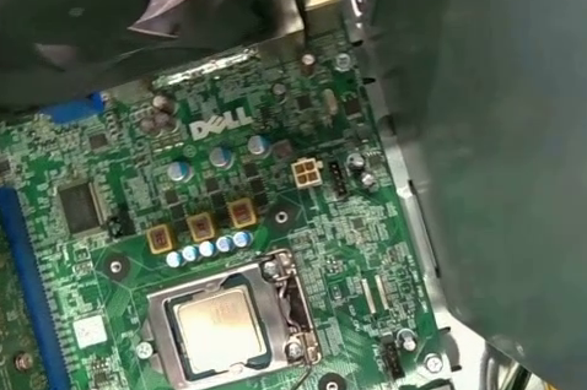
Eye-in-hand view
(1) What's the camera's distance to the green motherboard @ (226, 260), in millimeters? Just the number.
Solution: 208
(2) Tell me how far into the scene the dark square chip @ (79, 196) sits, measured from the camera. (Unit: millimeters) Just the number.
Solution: 210
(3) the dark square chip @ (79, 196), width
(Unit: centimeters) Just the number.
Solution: 1.5
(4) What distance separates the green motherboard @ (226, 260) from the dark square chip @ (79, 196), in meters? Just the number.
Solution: 0.070
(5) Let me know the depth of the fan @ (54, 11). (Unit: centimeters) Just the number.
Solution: 11.0
